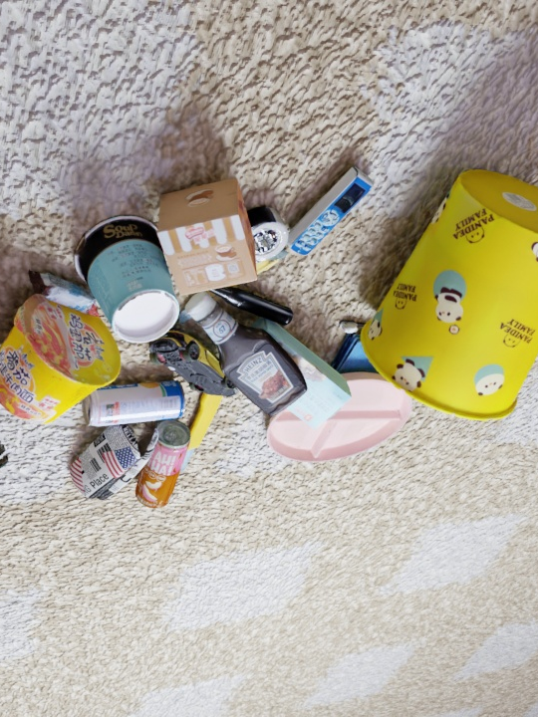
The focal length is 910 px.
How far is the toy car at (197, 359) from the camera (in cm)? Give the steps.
Edge pixels: (156, 339), (235, 393)
True size: about 12.8 cm
Size in the image = sqrt((235 - 156)^2 + (393 - 339)^2) = 96 px
Depth = focal length * true size / size in the image = 910 * 12.8 / 96 = 121.3 cm
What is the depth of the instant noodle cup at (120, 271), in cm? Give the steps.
Edge pixels: (107, 218), (144, 343)
True size: about 14.9 cm
Size in the image = sqrt((144 - 107)^2 + (343 - 218)^2) = 130 px
Depth = focal length * true size / size in the image = 910 * 14.9 / 130 = 104.3 cm
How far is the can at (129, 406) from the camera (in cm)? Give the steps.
Edge pixels: (85, 408), (184, 398)
True size: about 13.5 cm
Size in the image = sqrt((184 - 85)^2 + (408 - 398)^2) = 100 px
Depth = focal length * true size / size in the image = 910 * 13.5 / 100 = 122.8 cm
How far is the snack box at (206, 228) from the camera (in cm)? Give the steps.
Edge pixels: (193, 186), (217, 288)
True size: about 12.0 cm
Size in the image = sqrt((217 - 193)^2 + (288 - 186)^2) = 105 px
Depth = focal length * true size / size in the image = 910 * 12.0 / 105 = 104.0 cm
